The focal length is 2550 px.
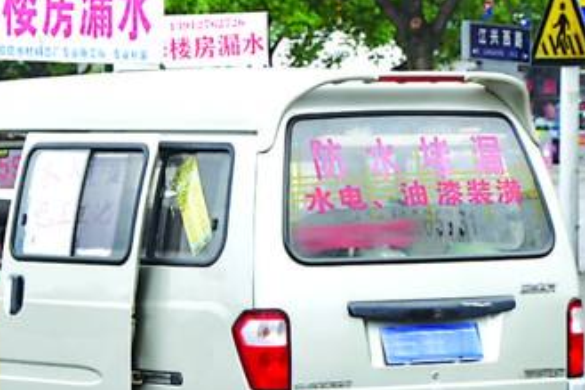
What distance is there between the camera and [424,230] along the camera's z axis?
30.5 ft

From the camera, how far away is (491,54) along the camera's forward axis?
1987 centimetres

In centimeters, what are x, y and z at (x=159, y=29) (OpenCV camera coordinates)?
(-84, -104, 1600)

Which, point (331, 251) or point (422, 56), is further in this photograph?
point (422, 56)

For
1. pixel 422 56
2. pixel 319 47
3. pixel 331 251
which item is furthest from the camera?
pixel 319 47

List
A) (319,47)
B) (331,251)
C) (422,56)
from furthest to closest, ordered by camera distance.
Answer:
1. (319,47)
2. (422,56)
3. (331,251)

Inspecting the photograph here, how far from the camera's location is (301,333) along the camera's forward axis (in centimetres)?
893

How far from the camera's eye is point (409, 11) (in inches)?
919

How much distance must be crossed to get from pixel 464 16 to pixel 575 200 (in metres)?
39.8

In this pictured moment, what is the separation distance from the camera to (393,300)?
9109mm

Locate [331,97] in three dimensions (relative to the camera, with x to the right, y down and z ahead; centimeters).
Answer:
(14, -35, 926)

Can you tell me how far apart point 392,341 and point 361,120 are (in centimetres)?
82

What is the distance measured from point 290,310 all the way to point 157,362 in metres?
0.65

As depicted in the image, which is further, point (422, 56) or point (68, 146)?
point (422, 56)

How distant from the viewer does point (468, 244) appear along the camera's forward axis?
937 centimetres

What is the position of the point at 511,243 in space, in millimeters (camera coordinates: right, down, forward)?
(806, 177, 9457)

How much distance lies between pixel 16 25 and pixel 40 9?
21cm

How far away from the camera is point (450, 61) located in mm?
60632

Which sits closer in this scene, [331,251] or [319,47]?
[331,251]

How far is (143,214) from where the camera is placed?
30.7ft

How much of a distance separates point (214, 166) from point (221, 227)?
26 cm

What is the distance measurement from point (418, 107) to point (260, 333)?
1.12m

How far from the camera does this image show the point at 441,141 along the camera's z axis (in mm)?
9411
